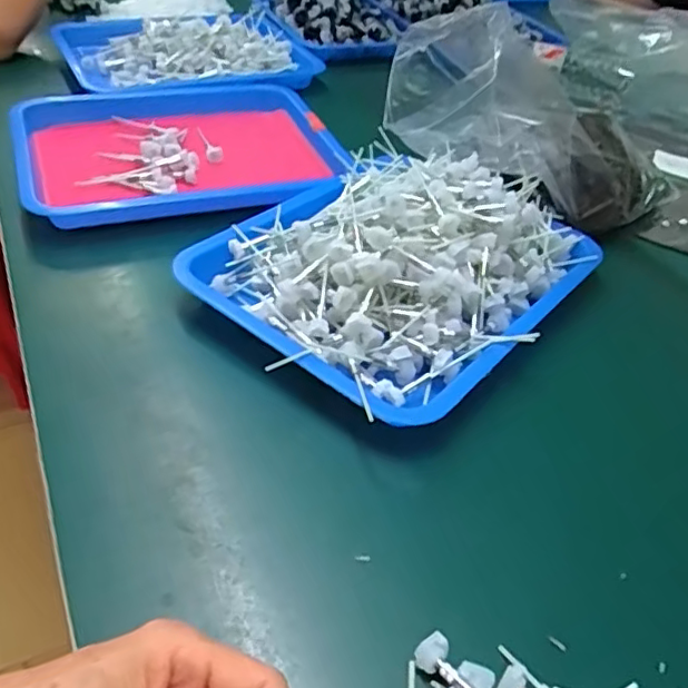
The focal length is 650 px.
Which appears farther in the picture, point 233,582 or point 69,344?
point 69,344

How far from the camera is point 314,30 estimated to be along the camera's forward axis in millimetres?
1054

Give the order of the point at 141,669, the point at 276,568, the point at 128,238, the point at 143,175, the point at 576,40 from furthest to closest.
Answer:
the point at 576,40
the point at 143,175
the point at 128,238
the point at 276,568
the point at 141,669

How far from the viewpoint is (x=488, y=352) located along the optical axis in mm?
486

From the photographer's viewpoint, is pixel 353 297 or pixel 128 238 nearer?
pixel 353 297

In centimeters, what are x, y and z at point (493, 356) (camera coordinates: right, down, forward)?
(11.2, 1.0, 48.4)

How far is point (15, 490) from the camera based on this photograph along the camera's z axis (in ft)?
4.010

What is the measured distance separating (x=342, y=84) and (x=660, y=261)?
0.588 metres

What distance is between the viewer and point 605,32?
1.130 m

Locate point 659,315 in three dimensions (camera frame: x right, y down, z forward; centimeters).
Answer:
(28.9, -2.6, 59.4)

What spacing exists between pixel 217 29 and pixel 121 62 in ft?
0.483

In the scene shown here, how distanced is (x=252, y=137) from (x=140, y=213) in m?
0.269

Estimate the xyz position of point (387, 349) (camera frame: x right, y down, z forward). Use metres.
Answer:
(0.033, 0.004, 0.490)

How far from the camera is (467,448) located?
0.452 meters

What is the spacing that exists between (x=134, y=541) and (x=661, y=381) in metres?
0.418

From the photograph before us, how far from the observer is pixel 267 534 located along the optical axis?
1.288ft

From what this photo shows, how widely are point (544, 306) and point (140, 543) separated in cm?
36.0

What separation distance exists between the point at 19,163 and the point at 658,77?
3.068ft

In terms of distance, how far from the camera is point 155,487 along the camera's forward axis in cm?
40.9

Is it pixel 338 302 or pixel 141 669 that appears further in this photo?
pixel 338 302

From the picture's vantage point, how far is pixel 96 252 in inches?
23.67

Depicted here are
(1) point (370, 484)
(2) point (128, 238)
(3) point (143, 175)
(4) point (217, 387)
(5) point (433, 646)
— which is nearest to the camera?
(5) point (433, 646)

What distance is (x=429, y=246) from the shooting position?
531 millimetres
